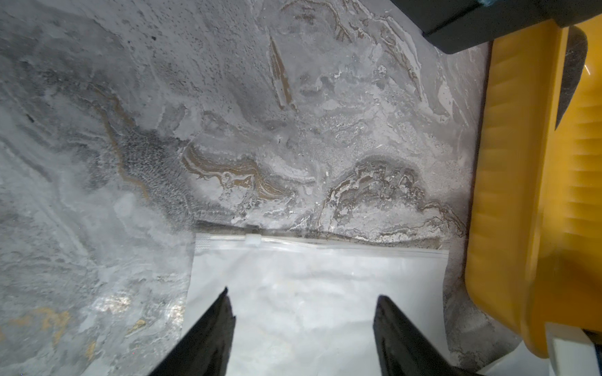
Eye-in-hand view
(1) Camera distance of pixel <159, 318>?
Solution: 167 millimeters.
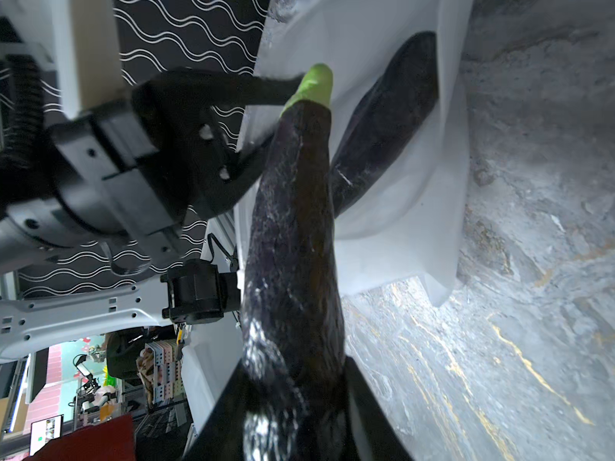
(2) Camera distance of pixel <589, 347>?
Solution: 160 millimeters.
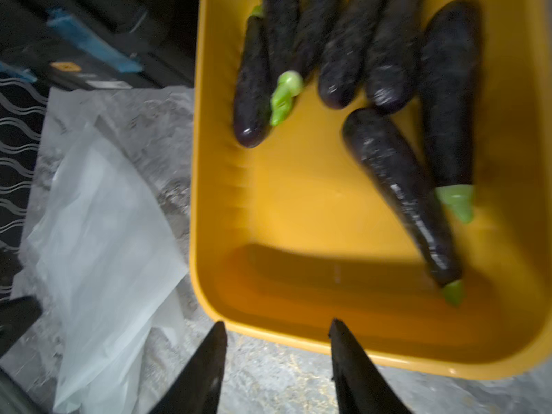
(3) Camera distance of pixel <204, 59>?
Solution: 223 millimeters.
